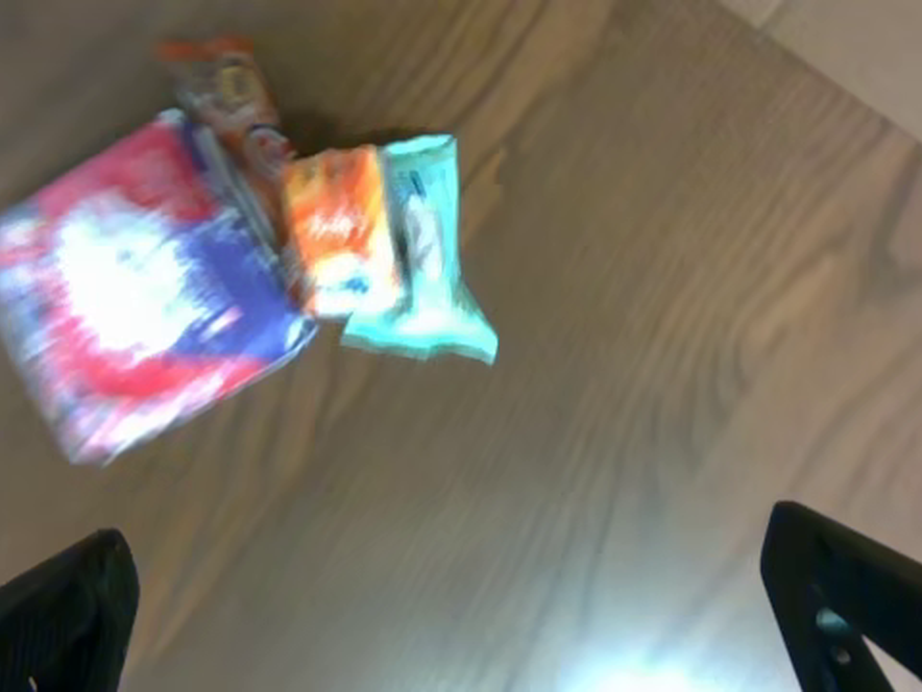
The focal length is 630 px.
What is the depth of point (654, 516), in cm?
34.8
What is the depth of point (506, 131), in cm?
37.3
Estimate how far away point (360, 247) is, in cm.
30.3
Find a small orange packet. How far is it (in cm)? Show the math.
Position in the image: (333, 181)
Edge pixels: (328, 153), (353, 312)
Size in pixels = sqrt((353 - 328)^2 + (312 - 153)^2) = 161 px
True size: about 7.8 cm
Distance = focal length * true size / size in pixels = 630 * 7.8 / 161 = 30.5 cm
